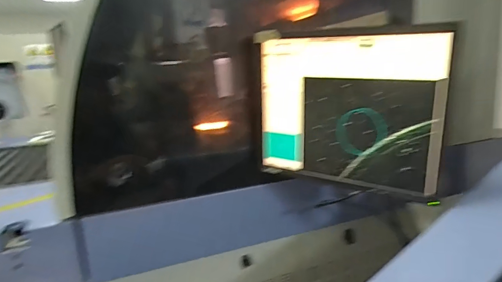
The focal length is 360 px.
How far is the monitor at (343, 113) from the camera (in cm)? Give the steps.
Endpoints: (261, 113), (445, 113)
Actual size ≈ 35.6 cm
Apparent size = 445 − 261 = 184 px
Distance = focal length × actual size ÷ apparent size = 360 × 35.6 ÷ 184 = 69.7 cm
